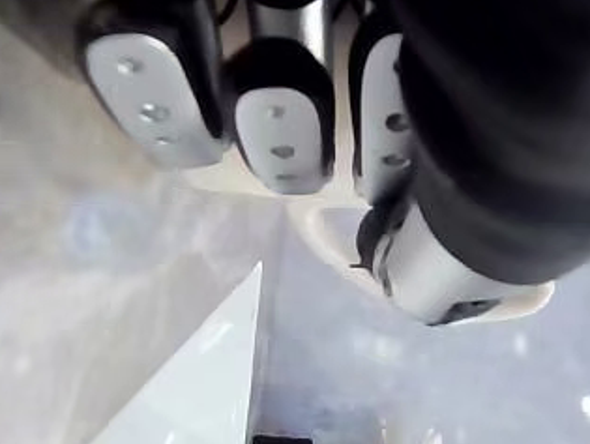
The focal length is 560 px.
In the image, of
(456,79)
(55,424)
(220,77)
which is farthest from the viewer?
(55,424)

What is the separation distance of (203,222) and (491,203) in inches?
6.65

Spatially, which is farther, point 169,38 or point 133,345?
point 133,345

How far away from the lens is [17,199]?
12.1 cm

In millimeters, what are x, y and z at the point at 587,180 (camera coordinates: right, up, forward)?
(39, 5, 71)

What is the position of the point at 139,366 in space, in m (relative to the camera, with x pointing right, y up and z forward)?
(-0.052, -0.049, 0.208)

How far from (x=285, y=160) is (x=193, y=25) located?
32 mm

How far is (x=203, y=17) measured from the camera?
0.308 ft

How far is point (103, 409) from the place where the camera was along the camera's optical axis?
7.24 inches

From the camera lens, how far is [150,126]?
107mm

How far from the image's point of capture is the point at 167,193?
19.0 cm

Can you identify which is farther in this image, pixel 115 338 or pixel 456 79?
pixel 115 338

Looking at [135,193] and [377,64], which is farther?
[135,193]

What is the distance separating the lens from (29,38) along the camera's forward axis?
0.381 ft

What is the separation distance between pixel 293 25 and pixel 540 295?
4.22 inches

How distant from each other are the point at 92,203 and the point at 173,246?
2.68 inches

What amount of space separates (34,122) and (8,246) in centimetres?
2.5

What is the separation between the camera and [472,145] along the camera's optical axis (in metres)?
0.08

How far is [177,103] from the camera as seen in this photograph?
10.0 cm

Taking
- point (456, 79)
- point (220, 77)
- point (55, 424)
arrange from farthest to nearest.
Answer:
point (55, 424)
point (220, 77)
point (456, 79)

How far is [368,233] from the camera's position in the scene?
0.12m

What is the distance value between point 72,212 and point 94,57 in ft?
0.18

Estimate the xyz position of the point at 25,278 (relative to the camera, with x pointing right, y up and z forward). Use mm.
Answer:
(-56, -11, 129)
